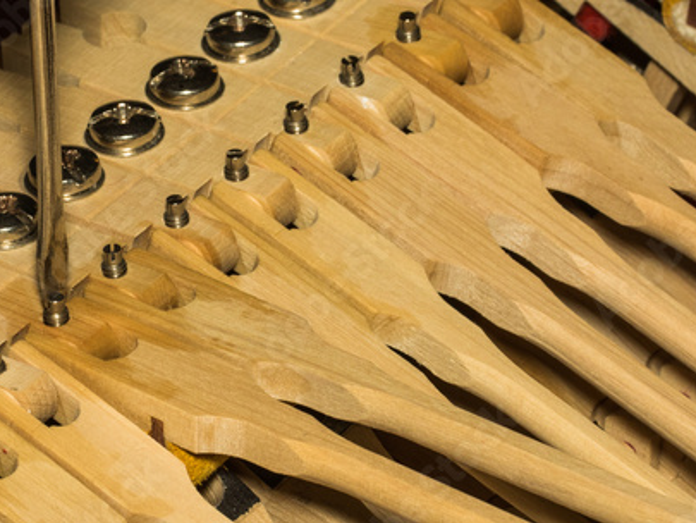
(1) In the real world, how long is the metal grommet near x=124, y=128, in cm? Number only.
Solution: 1
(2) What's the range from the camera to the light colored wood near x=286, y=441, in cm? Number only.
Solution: 28
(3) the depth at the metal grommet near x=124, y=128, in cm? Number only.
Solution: 31
